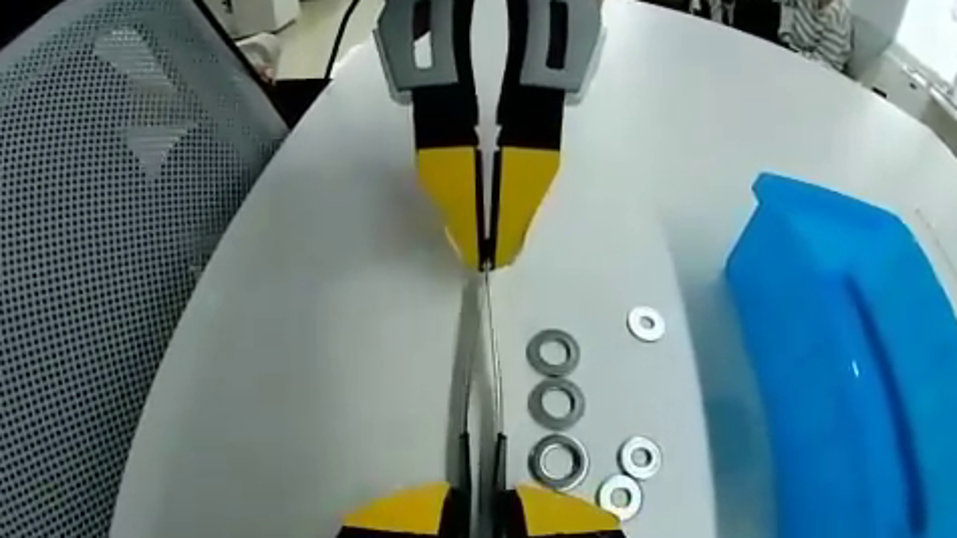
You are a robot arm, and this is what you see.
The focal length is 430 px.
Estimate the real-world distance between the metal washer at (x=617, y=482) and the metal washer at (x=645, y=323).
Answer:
Somewhere around 6.7 centimeters.
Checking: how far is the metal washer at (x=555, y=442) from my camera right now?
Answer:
The camera is 13.3 centimeters from the metal washer at (x=555, y=442).
